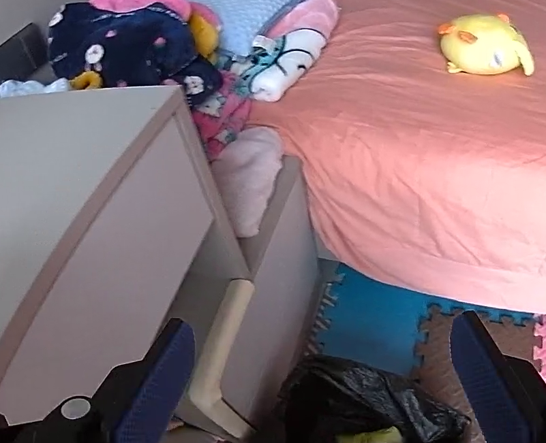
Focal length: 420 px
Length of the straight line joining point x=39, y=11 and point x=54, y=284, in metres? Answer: 0.674 m.
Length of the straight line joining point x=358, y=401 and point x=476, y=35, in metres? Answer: 0.779 m.
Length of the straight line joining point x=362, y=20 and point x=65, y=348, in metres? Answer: 1.079 m.
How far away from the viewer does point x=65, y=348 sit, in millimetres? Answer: 286 mm.
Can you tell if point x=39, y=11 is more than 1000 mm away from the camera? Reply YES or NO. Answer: NO.
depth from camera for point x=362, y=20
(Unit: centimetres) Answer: 104.6 cm.
